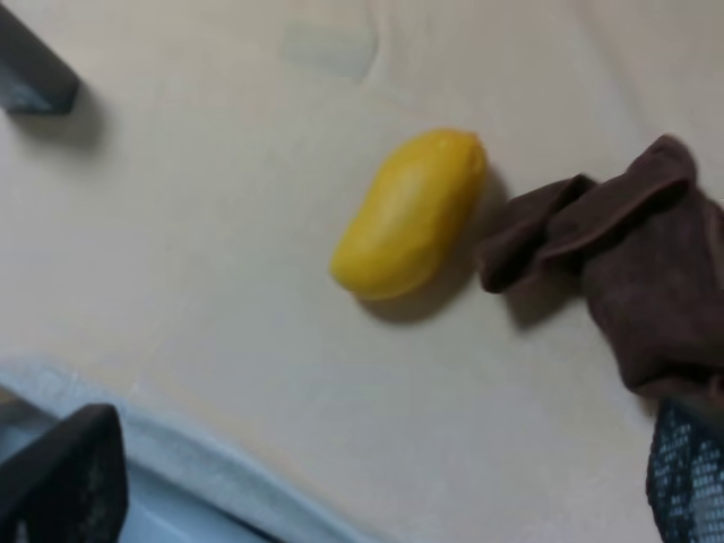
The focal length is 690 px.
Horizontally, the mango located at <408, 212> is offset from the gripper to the right.
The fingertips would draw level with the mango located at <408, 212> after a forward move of 276 mm.
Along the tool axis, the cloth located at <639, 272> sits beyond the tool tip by 228 mm.
